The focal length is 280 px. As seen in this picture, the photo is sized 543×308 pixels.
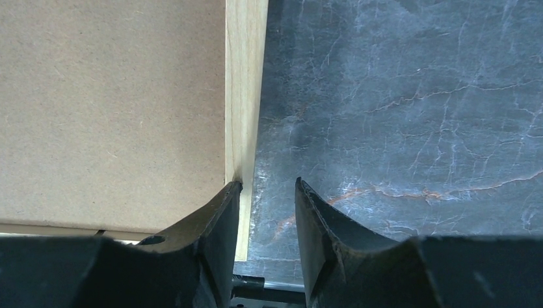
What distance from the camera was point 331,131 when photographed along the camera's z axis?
0.491 feet

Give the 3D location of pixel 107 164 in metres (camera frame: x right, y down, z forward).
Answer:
(-0.091, 0.006, 0.154)

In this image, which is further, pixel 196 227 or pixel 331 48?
pixel 331 48

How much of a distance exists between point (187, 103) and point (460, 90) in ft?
0.430

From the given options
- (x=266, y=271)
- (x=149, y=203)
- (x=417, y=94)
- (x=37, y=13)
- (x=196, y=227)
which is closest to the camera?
(x=196, y=227)

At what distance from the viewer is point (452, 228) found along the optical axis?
19.7 cm

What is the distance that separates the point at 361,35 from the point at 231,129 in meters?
0.072

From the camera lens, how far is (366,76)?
0.430ft

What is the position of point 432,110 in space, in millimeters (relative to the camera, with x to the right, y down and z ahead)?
(81, -22, 141)

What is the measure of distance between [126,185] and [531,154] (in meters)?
0.232

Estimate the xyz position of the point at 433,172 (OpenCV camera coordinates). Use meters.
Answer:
(0.096, 0.011, 0.166)

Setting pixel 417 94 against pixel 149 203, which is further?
pixel 149 203

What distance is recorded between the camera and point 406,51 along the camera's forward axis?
4.87 inches

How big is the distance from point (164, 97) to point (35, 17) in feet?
0.181

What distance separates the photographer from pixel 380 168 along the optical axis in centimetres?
16.4

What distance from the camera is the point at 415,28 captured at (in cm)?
11.8

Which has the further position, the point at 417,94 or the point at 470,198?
the point at 470,198

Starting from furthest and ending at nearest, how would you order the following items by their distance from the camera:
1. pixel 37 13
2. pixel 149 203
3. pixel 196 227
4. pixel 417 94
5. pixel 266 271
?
pixel 266 271
pixel 149 203
pixel 417 94
pixel 37 13
pixel 196 227

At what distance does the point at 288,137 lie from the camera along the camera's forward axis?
152mm

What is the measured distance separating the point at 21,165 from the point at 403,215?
0.234 meters

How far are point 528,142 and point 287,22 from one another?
0.481 ft

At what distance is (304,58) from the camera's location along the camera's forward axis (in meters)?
0.126

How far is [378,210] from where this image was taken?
18.7 cm
